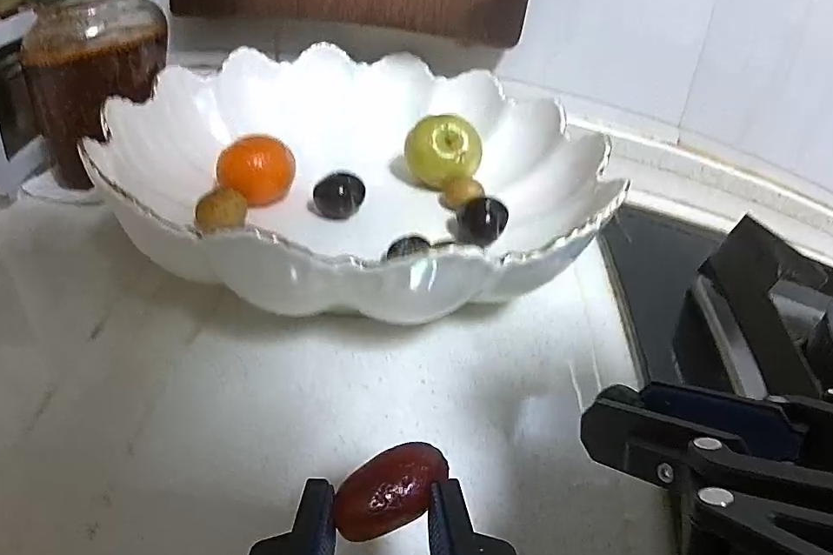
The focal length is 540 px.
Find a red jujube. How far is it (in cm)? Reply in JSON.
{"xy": [387, 491], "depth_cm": 11.9}
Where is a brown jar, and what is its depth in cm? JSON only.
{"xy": [91, 70], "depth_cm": 25.1}
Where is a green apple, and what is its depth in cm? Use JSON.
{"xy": [444, 143], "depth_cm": 29.7}
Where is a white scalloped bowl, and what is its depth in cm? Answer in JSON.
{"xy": [353, 281], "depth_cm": 18.0}
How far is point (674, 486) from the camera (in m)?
0.111
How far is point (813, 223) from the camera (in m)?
0.370
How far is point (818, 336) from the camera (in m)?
0.215
